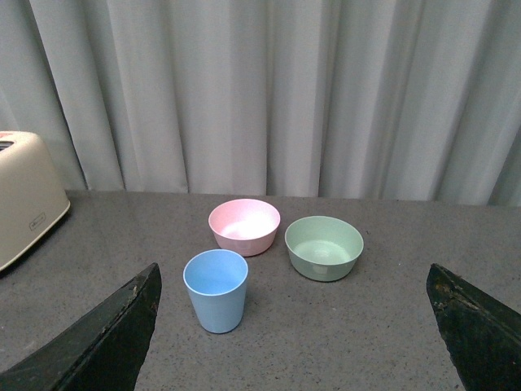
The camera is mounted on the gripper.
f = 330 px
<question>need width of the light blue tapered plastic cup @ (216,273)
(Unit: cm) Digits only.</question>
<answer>6.5</answer>
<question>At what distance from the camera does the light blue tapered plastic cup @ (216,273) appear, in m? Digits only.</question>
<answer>0.428</answer>
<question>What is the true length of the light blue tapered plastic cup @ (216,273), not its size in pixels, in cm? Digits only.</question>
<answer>10.1</answer>
